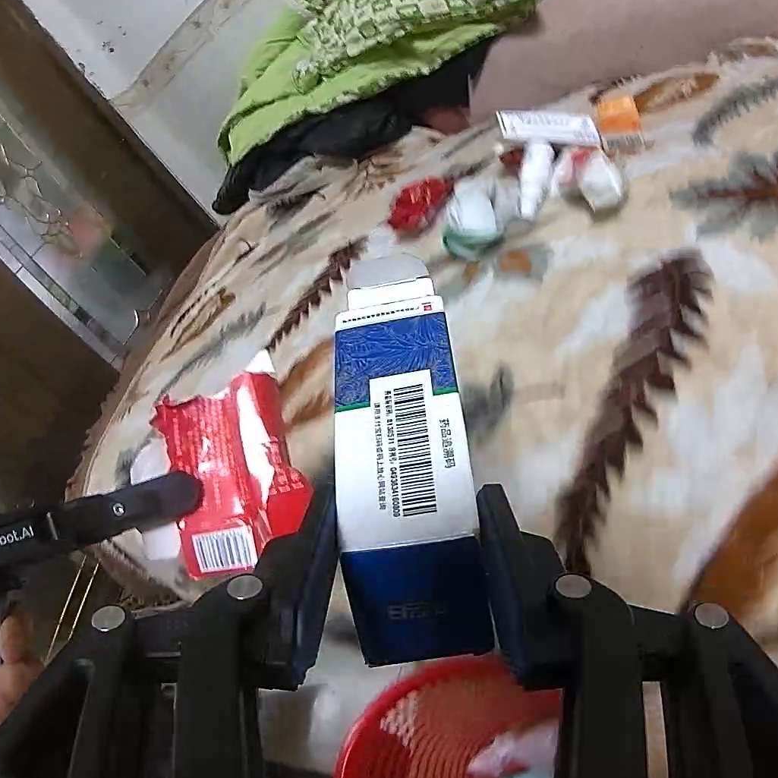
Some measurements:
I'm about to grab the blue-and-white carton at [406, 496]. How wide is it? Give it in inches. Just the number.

1.3

